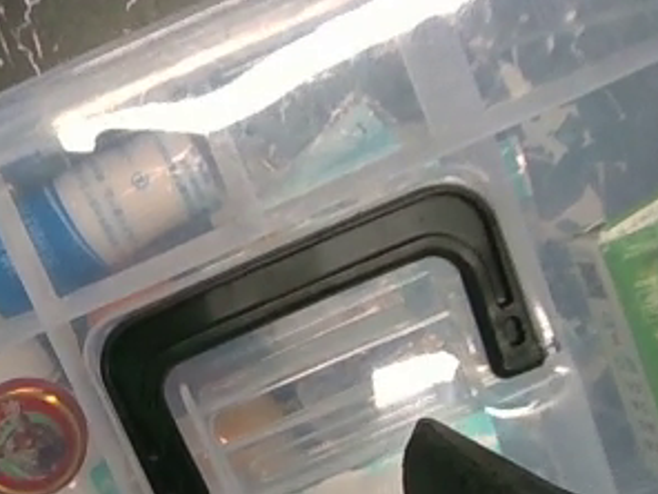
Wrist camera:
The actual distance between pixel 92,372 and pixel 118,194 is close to 1.3 in.
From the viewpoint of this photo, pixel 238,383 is 6.4 in away.
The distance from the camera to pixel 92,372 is 6.1 in.
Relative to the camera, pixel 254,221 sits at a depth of 6.3 in.
